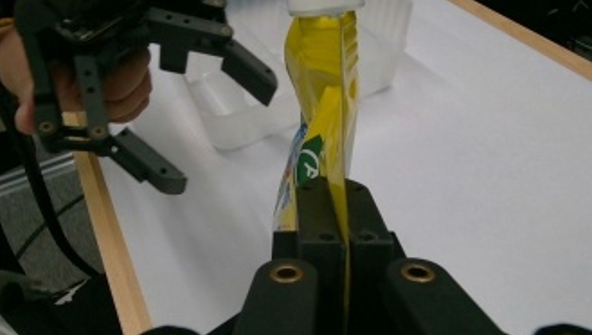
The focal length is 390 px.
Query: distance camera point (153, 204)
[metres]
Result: Its depth is about 0.332 metres.
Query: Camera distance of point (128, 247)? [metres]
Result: About 0.304 metres.
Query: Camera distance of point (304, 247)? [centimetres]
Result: It's roughly 7.7 centimetres from the lens.
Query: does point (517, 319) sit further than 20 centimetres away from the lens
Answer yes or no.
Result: yes
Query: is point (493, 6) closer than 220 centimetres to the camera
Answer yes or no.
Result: yes
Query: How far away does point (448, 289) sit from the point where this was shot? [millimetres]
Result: 64 millimetres.
